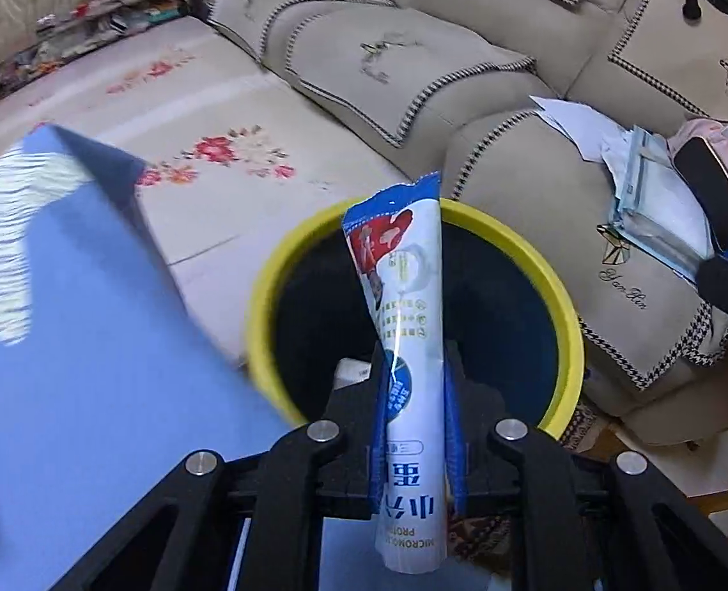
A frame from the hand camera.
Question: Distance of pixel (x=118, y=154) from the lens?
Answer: 333 mm or so.

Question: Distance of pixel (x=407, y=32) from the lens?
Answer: 964 mm or so.

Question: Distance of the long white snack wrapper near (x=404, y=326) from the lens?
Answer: 106 mm or so.

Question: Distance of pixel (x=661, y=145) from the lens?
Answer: 678 mm or so.

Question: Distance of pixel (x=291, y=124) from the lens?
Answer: 1125 mm or so.

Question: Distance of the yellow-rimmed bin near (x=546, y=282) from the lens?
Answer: 288 mm or so.

